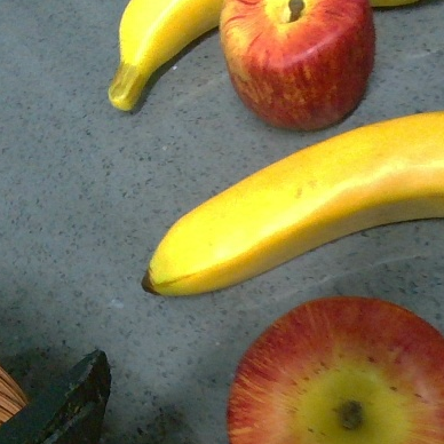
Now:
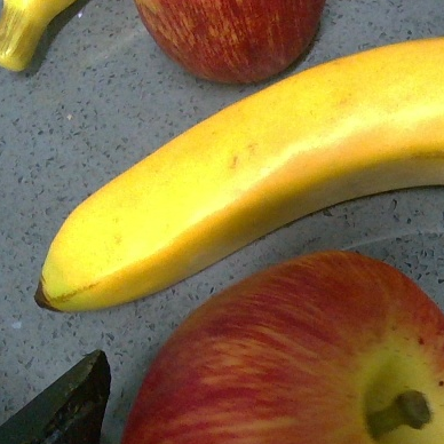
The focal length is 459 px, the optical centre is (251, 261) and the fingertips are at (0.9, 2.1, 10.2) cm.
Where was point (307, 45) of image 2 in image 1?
[355, 103]
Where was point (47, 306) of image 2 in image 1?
[151, 290]
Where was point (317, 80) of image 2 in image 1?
[363, 138]
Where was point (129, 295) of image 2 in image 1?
[212, 287]
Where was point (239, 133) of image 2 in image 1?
[304, 172]
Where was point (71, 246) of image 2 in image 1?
[175, 247]
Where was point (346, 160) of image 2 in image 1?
[380, 196]
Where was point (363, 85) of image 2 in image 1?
[395, 143]
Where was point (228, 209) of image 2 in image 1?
[291, 228]
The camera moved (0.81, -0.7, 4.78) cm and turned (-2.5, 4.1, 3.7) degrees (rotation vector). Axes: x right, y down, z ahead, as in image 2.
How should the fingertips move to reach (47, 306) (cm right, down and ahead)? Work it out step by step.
Same point in image 1: (151, 290)
Lens distortion: small
With the camera's turn undone = (151, 290) rotated by (2.5, -4.1, -3.7) degrees = (118, 278)
Shift in x = 118 − 47 = 71 px
Pixels from centre = 118 − 251 = -133 px
Depth = (focal length × move right − pixels from centre × move ahead) ÷ shift = (459 × 0.81 − (-133) × 4.78) ÷ 71 = (371.79 − (-635.74)) ÷ 71 = 1007.53 ÷ 71 = 14.2 cm
Right of the camera = (x − centre x) × depth ÷ focal length = (47 − 251) × 14.2 ÷ 459 = -6.3 cm
Down from the camera = (y − centre y) × depth ÷ focal length = (306 − 261) × 14.2 ÷ 459 = 1.4 cm
Offset = (right, down, depth) − fingertips = (-6.3, 1.4, 14.2) − (0.9, 2.1, 10.2) = (-7.2, -0.7, 4.0) cm
Is that point where the fingertips would close? no
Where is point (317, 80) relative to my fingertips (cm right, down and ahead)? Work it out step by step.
Same point in image 1: (363, 138)
Lens distortion: small
With the camera's turn undone = (363, 138) rotated by (2.5, -4.1, -3.7) degrees = (321, 112)
Shift in y = 112 − 80 = 32 px
Pixels from centre = 112 − 261 = -149 px
Depth = (focal length × move down − pixels from centre × move ahead) ÷ shift = (459 × (-0.7) − (-149) × 4.78) ÷ 32 = (-321.3 − (-712.22)) ÷ 32 = 390.92 ÷ 32 = 12.2 cm
Right of the camera = (x − centre x) × depth ÷ focal length = (317 − 251) × 12.2 ÷ 459 = 1.8 cm
Down from the camera = (y − centre y) × depth ÷ focal length = (80 − 261) × 12.2 ÷ 459 = -4.8 cm
Offset = (right, down, depth) − fingertips = (1.8, -4.8, 12.2) − (0.9, 2.1, 10.2) = (0.9, -6.9, 2.0) cm
Is that point where the fingertips would close? no
